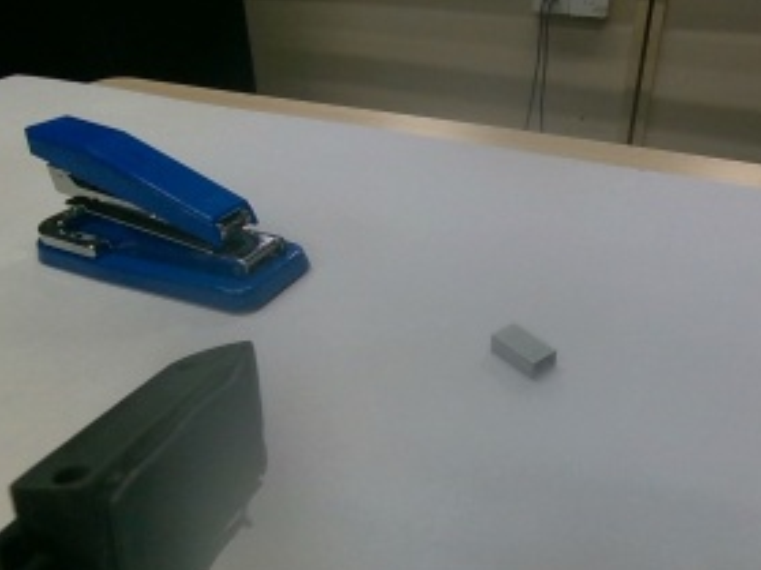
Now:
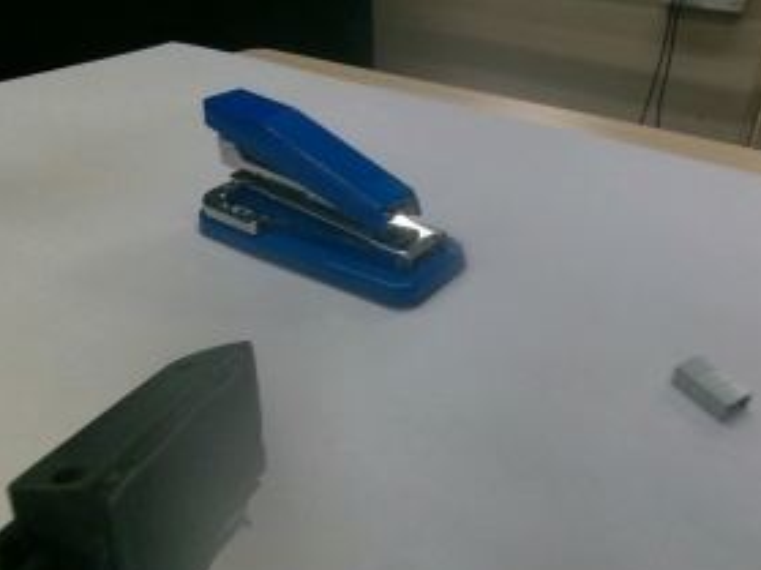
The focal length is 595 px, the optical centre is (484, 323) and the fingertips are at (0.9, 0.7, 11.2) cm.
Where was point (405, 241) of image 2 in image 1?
[243, 249]
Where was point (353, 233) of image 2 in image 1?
[191, 246]
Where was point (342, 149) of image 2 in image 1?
[173, 167]
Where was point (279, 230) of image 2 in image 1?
[119, 251]
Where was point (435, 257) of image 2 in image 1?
[275, 262]
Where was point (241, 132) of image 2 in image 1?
[68, 158]
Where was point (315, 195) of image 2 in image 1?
[151, 214]
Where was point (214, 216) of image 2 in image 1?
[51, 244]
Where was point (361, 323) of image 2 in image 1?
[204, 329]
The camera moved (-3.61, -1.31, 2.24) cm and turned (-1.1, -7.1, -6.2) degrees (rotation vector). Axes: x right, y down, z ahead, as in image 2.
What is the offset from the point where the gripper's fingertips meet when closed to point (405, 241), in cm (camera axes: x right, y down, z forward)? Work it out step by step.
Same point in image 1: (243, 249)
Lens distortion: small
With the camera's turn undone = (243, 249) rotated by (1.1, 7.1, 6.2) degrees = (334, 220)
Parallax in x = 334 − 405 = -71 px
Pixels from centre = 334 − 484 = -150 px
Depth = (focal length × move right − pixels from centre × move ahead) / parallax = (595 × (-3.61) − (-150) × 2.24) / (-71) = (-2147.95 − (-336)) / (-71) = -1811.95 / (-71) = 25.5 cm
Right of the camera = (x − centre x) × depth / focal length = (405 − 484) × 25.5 / 595 = -3.4 cm
Down from the camera = (y − centre y) × depth / focal length = (241 − 323) × 25.5 / 595 = -3.5 cm
Offset = (right, down, depth) − fingertips = (-3.4, -3.5, 25.5) − (0.9, 0.7, 11.2) = (-4.3, -4.2, 14.3) cm
Between the fingers? no
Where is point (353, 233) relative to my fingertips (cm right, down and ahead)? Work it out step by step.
Same point in image 1: (191, 246)
Lens distortion: small
With the camera's turn undone = (191, 246) rotated by (1.1, 7.1, 6.2) degrees = (287, 213)
Parallax in x = 287 − 353 = -66 px
Pixels from centre = 287 − 484 = -197 px
Depth = (focal length × move right − pixels from centre × move ahead) / parallax = (595 × (-3.61) − (-197) × 2.24) / (-66) = (-2147.95 − (-441.28)) / (-66) = -1706.67 / (-66) = 25.9 cm
Right of the camera = (x − centre x) × depth / focal length = (353 − 484) × 25.9 / 595 = -5.7 cm
Down from the camera = (y − centre y) × depth / focal length = (233 − 323) × 25.9 / 595 = -3.9 cm
Offset = (right, down, depth) − fingertips = (-5.7, -3.9, 25.9) − (0.9, 0.7, 11.2) = (-6.6, -4.6, 14.7) cm
Between the fingers? no
